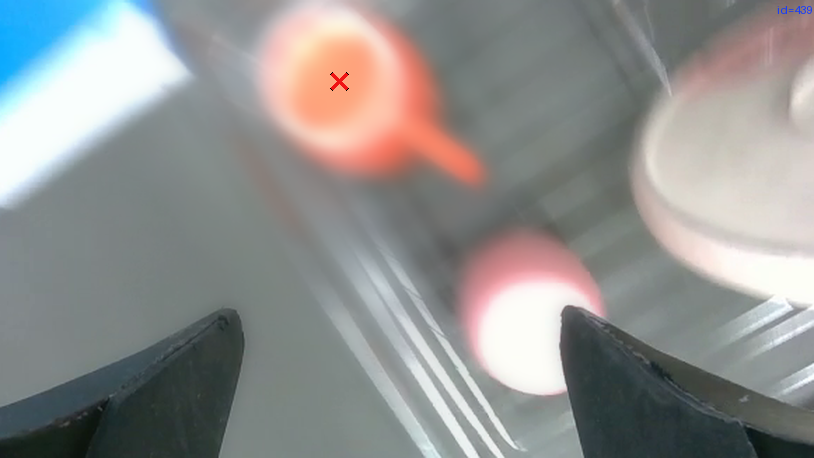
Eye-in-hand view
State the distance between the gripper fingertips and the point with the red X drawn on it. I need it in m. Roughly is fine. around 0.14 m
